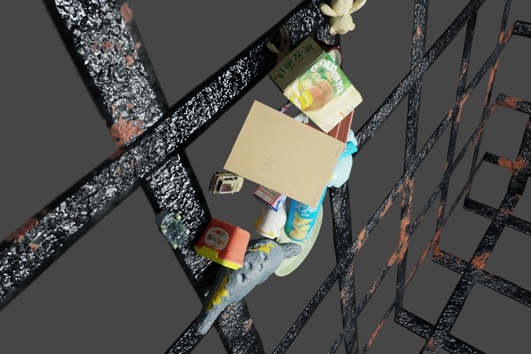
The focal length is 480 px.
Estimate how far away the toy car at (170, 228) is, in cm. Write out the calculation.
Edges: (161, 211), (184, 241)
Real size ≈ 6.8 cm
Apparent size = sqrt((184 - 161)^2 + (241 - 211)^2) = 38 px
Depth = focal length * real size / apparent size = 480 * 6.8 / 38 = 85.9 cm
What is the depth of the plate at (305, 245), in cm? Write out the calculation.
Edges: (321, 205), (278, 276)
Real size ≈ 22.3 cm
Apparent size = sqrt((321 - 278)^2 + (276 - 205)^2) = 83 px
Depth = focal length * real size / apparent size = 480 * 22.3 / 83 = 129.0 cm
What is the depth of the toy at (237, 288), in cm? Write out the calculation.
Edges: (194, 333), (299, 244)
Real size ≈ 31.1 cm
Apparent size = sqrt((299 - 194)^2 + (333 - 244)^2) = 138 px
Depth = focal length * real size / apparent size = 480 * 31.1 / 138 = 108.2 cm
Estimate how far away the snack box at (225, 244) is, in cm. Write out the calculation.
Edges: (196, 243), (243, 263)
Real size ≈ 10.4 cm
Apparent size = sqrt((243 - 196)^2 + (263 - 243)^2) = 51 px
Depth = focal length * real size / apparent size = 480 * 10.4 / 51 = 97.9 cm
